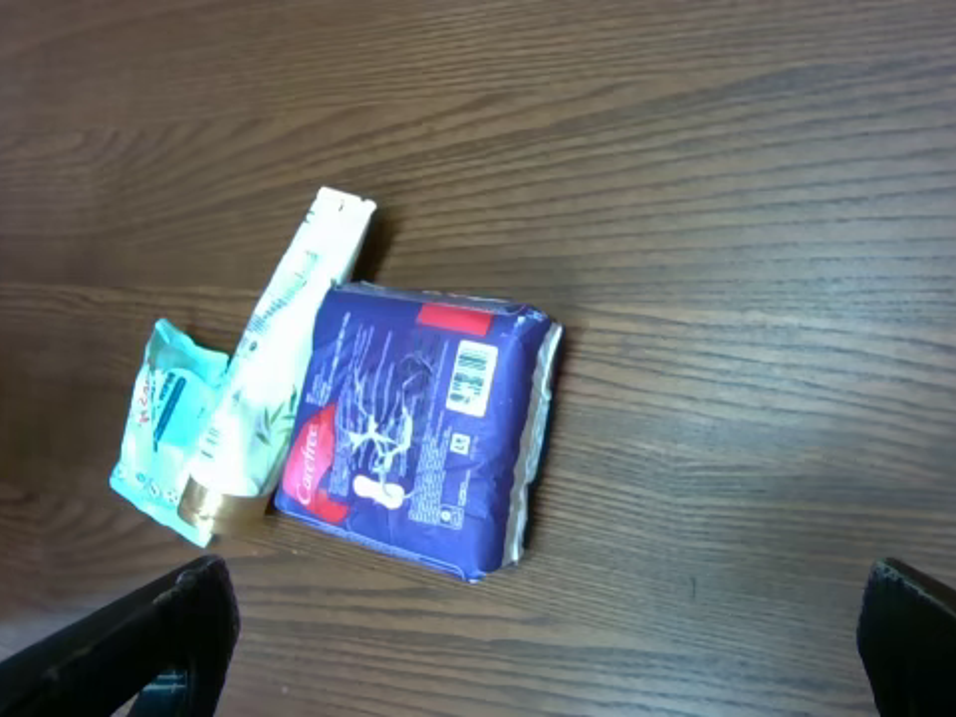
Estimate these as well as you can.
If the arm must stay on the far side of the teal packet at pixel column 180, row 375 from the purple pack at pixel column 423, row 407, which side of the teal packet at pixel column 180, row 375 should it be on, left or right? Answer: Left
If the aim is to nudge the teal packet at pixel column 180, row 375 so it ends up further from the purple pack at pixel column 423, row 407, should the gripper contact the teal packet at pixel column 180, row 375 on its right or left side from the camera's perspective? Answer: Right
